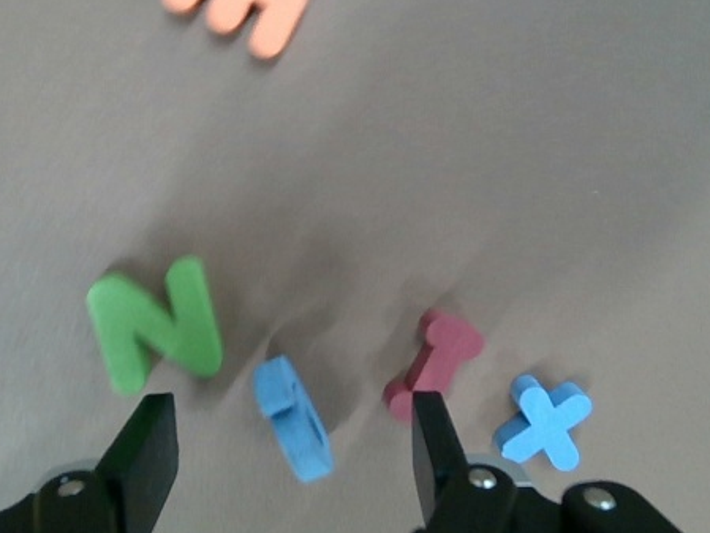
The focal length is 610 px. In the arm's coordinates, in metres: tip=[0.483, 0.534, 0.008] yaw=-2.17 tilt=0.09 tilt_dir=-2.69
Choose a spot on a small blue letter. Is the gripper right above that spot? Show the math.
Small blue letter: pixel (294, 416)
Going straight down, the gripper lands at: (292, 417)
Offset right in the picture ≈ 0.001 m
Offset up in the picture ≈ 0.000 m
Picture right, in the arm's axes = (cos(yaw), sin(yaw)) = (cos(-2.17), sin(-2.17)) = (-0.564, -0.826)
Picture up, in the arm's axes = (-sin(yaw), cos(yaw)) = (0.826, -0.564)
Move = offset right × picture right + offset up × picture up = 0.001 × (-0.564, -0.826) + 0.000 × (0.826, -0.564) = (-0.001, -0.001) m
New position = tip + move = (0.483, 0.534) + (-0.001, -0.001) = (0.482, 0.533) m
Length of the move = √((-0.001)² + (-0.001)²) = 0.001 m
Lined up (within 0.02 m)? 0.001 < 0.02, so yes
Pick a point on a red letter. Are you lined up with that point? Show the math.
Red letter: pixel (437, 359)
Going straight down, the gripper lands at: (292, 417)
Offset right in the picture ≈ 0.040 m
Offset up in the picture ≈ 0.014 m
Picture right, in the arm's axes = (cos(yaw), sin(yaw)) = (cos(-2.17), sin(-2.17)) = (-0.564, -0.826)
Picture up, in the arm's axes = (-sin(yaw), cos(yaw)) = (0.826, -0.564)
Move = offset right × picture right + offset up × picture up = 0.040 × (-0.564, -0.826) + 0.014 × (0.826, -0.564) = (-0.011, -0.041) m
New position = tip + move = (0.483, 0.534) + (-0.011, -0.041) = (0.472, 0.493) m
Length of the move = √((-0.011)² + (-0.041)²) = 0.042 m
Lined up (within 0.02 m)? 0.042 ≥ 0.02, so no
